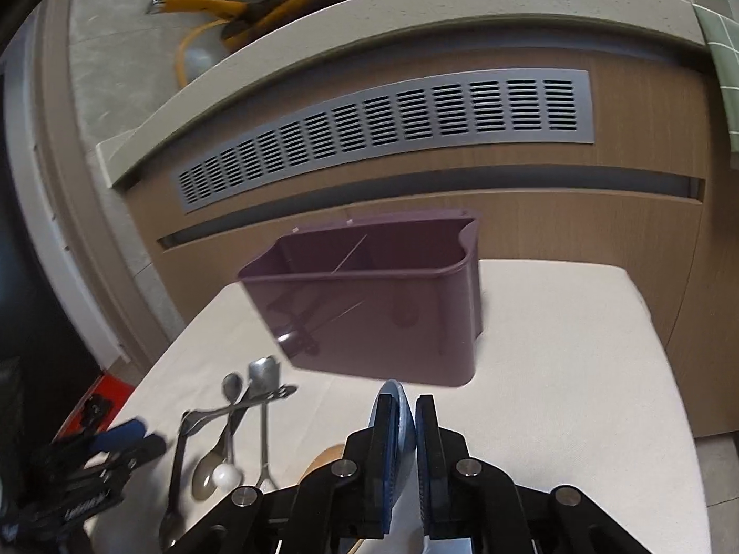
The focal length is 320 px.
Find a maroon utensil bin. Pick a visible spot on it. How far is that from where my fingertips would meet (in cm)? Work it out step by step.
Where the fingertips would meet: at (407, 409), depth ~ 12.9 cm
Maroon utensil bin: at (379, 297), depth ~ 19.9 cm
Ahead = object depth - fingertip depth = 19.9 - 12.9 = 7.0 cm
Right of the fingertips ~ -1.7 cm
Down from the fingertips ~ -5.1 cm
Total distance = sqrt(ahead**2 + right**2 + down**2) = sqrt(7.0**2 + (-1.7)**2 + (-5.1)**2) = 8.8 cm
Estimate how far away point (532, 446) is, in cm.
18.7
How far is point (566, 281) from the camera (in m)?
0.314
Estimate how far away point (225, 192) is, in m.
0.395
